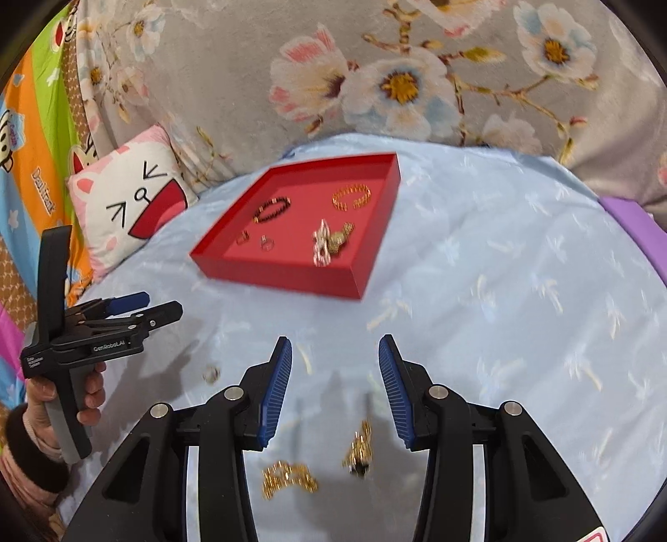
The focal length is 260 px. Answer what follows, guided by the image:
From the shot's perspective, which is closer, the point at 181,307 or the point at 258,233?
the point at 181,307

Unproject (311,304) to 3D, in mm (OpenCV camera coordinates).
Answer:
(-24, 24, 264)

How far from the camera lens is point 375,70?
0.33 meters

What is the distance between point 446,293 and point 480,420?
181 millimetres

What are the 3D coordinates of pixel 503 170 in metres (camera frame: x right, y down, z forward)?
(0.268, -0.175, 0.320)

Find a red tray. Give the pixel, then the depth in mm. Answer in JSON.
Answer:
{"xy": [291, 277], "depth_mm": 260}

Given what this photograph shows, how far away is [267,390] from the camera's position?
0.265ft

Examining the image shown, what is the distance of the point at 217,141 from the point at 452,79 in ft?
1.78

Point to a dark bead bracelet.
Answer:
[272,209]

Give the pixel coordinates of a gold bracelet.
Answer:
(351, 196)

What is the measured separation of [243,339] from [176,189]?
54.3 cm

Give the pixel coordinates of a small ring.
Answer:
(267, 243)

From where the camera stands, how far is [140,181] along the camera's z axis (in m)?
0.49

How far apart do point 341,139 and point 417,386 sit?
49.9 cm

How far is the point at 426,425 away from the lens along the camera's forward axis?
0.213ft

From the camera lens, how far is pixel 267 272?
27.1 cm

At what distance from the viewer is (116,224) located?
1.516 ft

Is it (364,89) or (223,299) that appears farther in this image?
(364,89)

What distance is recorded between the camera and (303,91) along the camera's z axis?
15.75 inches

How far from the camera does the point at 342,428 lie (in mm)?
164

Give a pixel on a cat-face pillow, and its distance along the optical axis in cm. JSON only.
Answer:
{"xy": [133, 195], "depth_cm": 47.9}

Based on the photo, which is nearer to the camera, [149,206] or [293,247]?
[293,247]
